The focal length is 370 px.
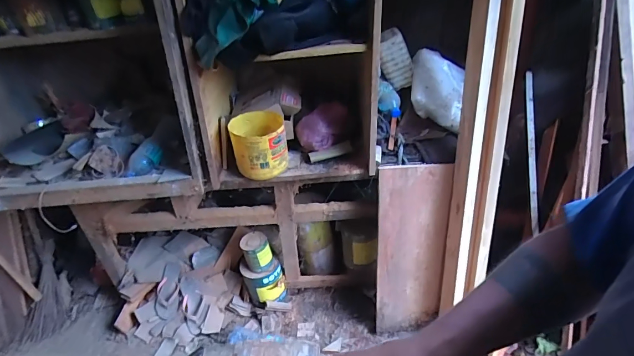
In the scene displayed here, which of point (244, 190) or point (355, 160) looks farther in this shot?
point (244, 190)

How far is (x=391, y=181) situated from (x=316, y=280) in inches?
24.72

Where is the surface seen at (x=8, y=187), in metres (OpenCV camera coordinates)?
(-0.962, 0.031, 1.172)

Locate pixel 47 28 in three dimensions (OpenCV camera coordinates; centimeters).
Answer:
(-76.1, -42.4, 105.8)

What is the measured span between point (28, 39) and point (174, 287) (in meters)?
1.05

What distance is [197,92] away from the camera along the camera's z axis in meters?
1.03

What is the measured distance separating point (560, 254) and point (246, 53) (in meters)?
0.82

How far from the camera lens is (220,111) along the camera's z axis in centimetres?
118.4

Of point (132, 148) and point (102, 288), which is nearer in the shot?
point (132, 148)

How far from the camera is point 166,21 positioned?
852 mm

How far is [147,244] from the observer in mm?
1780

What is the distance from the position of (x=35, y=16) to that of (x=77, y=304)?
1.25 metres

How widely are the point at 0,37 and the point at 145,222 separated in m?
0.72

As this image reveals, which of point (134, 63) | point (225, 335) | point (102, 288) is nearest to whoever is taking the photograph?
point (134, 63)

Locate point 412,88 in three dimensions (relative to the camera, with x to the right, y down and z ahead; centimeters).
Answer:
(33.4, -31.4, 127.9)

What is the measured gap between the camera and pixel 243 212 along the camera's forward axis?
138.3cm

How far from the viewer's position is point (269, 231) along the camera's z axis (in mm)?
1557

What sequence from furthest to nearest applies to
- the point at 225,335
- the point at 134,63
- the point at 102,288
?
the point at 102,288 → the point at 225,335 → the point at 134,63

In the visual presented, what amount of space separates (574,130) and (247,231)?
5.012 feet

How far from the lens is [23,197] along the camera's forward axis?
1.14 m

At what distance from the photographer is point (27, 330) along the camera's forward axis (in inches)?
61.52

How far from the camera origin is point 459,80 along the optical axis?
1374mm
